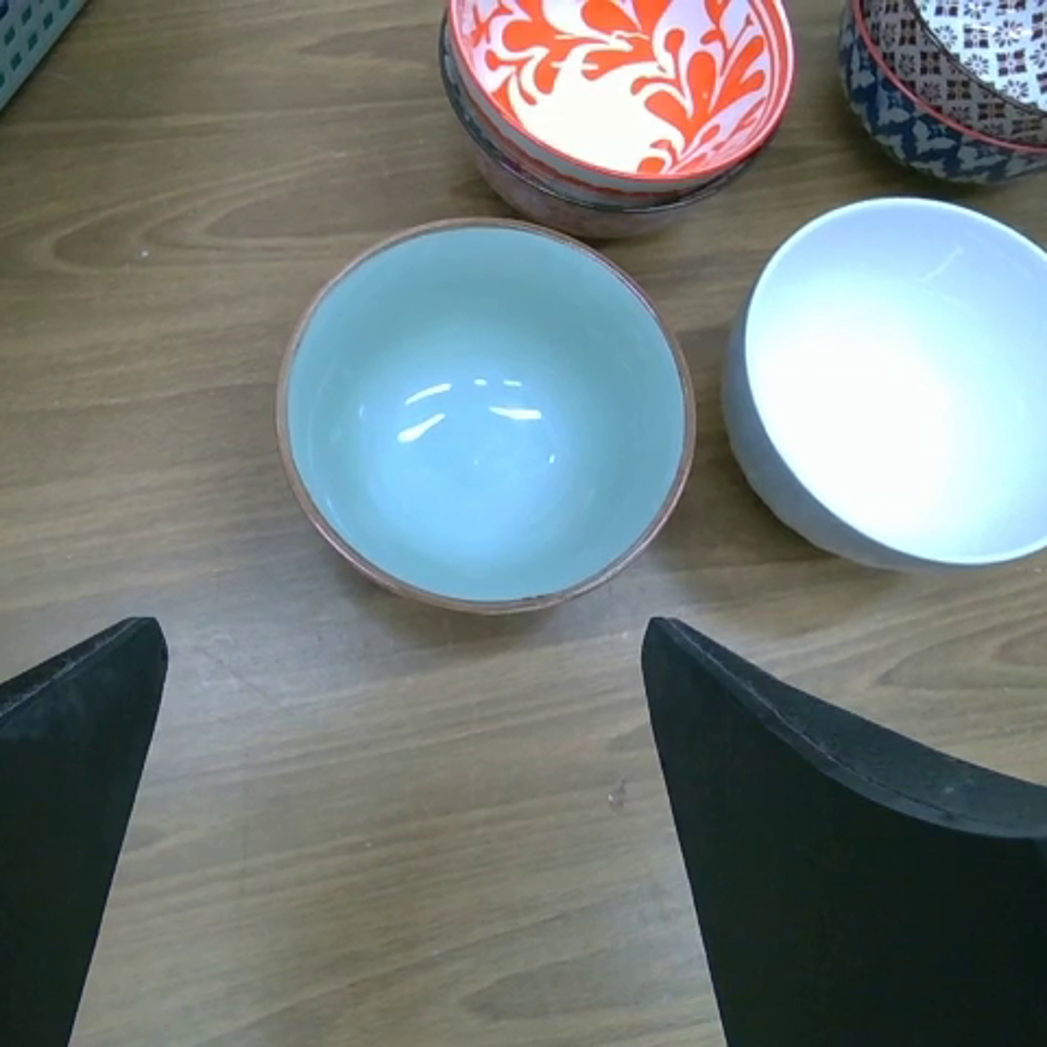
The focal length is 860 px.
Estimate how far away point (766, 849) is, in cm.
9.6
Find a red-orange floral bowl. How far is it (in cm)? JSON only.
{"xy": [638, 97], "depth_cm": 31.4}
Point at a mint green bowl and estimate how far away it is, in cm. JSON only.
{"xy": [487, 393], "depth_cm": 28.2}
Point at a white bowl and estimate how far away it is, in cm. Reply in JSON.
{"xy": [923, 398], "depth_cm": 29.0}
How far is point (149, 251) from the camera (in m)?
0.317
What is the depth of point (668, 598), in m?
0.297
